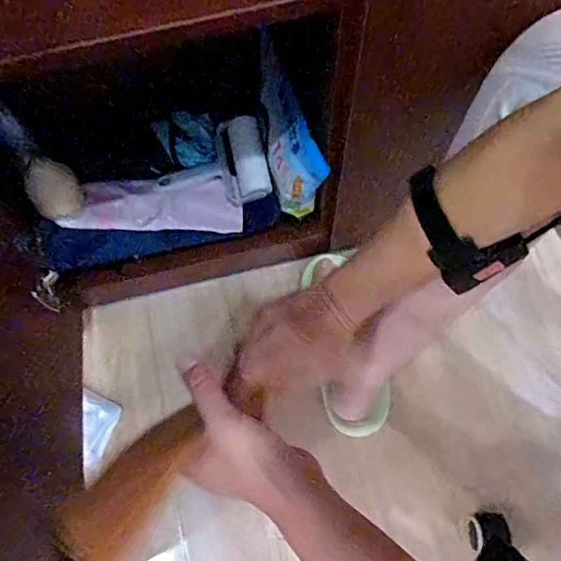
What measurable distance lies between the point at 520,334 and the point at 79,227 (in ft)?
2.14

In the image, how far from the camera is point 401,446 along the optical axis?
0.70m

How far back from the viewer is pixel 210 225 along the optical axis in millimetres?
678

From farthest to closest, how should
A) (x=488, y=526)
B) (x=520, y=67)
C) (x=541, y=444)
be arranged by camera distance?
(x=541, y=444), (x=488, y=526), (x=520, y=67)

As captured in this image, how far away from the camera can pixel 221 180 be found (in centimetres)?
68.5

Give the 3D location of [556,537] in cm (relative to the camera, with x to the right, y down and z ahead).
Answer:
(36.4, 34.0, 64.8)

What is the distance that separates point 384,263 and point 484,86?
0.523 feet

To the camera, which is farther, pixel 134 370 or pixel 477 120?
pixel 134 370

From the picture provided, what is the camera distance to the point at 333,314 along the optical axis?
0.44 m

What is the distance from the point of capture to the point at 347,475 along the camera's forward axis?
0.68 meters

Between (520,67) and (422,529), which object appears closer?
(520,67)

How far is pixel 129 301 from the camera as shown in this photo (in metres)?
0.76

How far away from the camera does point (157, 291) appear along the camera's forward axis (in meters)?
0.77

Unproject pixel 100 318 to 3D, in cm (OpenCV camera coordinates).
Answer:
(-27.2, 5.8, 74.1)

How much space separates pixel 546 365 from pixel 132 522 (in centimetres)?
62.6

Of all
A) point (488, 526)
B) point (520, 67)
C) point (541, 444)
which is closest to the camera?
point (520, 67)

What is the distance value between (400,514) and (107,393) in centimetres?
44.4

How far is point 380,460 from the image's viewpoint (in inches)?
27.27

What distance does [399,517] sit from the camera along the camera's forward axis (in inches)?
25.97

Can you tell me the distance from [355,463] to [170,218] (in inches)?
16.83

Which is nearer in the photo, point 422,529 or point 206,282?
point 422,529

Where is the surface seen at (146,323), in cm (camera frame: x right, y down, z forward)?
(-20.8, 6.6, 75.9)

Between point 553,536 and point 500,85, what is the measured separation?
590mm
